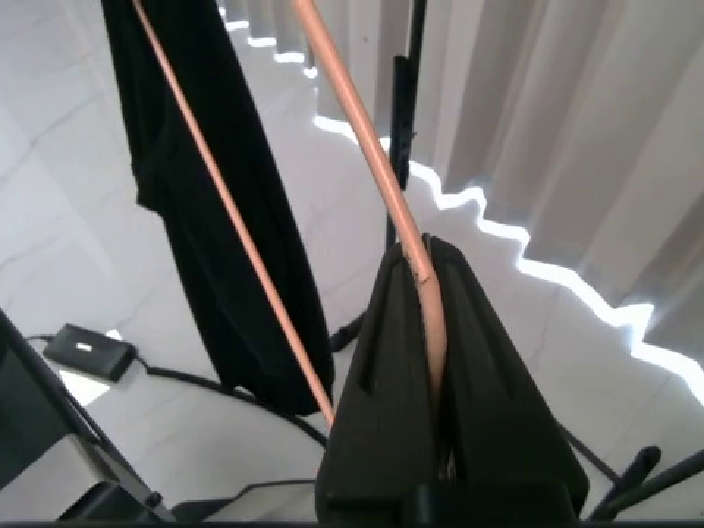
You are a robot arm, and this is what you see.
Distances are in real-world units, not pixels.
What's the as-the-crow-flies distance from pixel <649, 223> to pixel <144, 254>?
1.4 m
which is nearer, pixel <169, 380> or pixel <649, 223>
pixel <649, 223>
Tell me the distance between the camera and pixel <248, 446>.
1.1 m
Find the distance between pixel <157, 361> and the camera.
1.2 m
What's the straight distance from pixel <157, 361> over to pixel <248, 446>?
0.3 m
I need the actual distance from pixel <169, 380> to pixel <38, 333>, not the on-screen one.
0.4 m
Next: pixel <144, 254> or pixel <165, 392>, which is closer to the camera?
pixel <165, 392>
